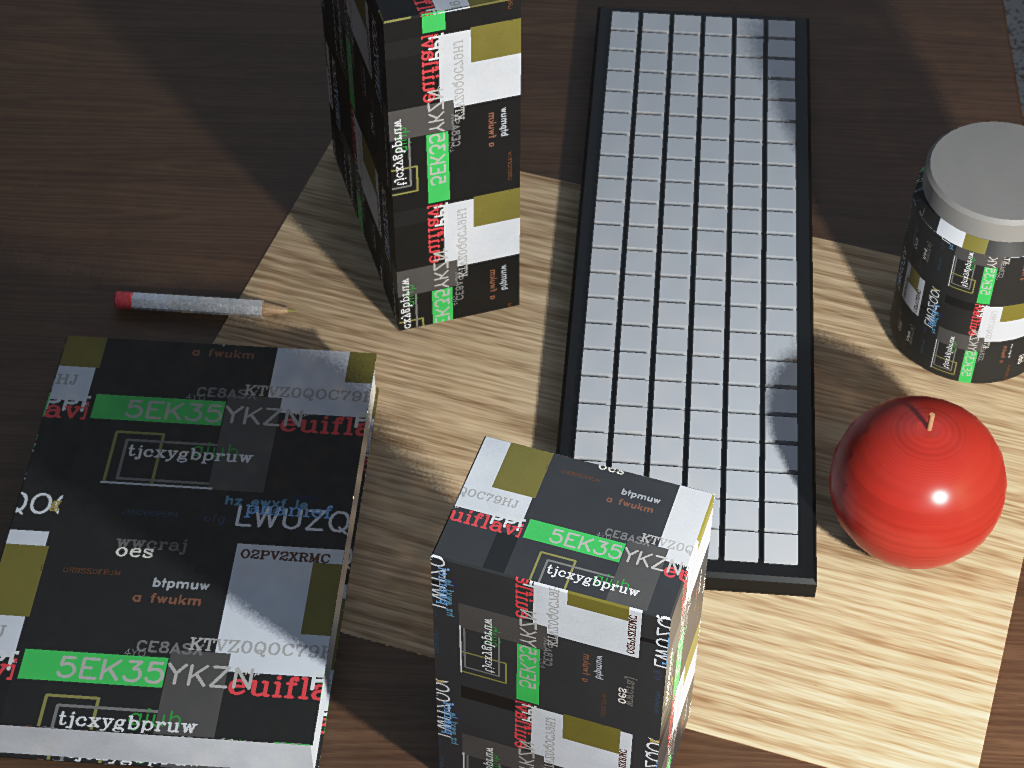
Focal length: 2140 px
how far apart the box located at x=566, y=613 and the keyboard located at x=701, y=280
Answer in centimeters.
roughly 35.1 cm

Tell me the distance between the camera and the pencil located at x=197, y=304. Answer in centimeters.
roughly 114.9 cm

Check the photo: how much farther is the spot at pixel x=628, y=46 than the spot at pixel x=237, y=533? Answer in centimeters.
roughly 26.5 cm

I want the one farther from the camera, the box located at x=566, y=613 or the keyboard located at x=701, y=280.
the keyboard

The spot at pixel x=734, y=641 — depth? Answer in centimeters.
roughly 101.1 cm

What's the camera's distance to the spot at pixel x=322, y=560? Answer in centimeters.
roughly 100.8 cm

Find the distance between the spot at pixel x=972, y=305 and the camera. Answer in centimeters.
roughly 107.4 cm

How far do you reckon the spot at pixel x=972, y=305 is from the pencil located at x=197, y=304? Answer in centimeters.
roughly 40.8 cm

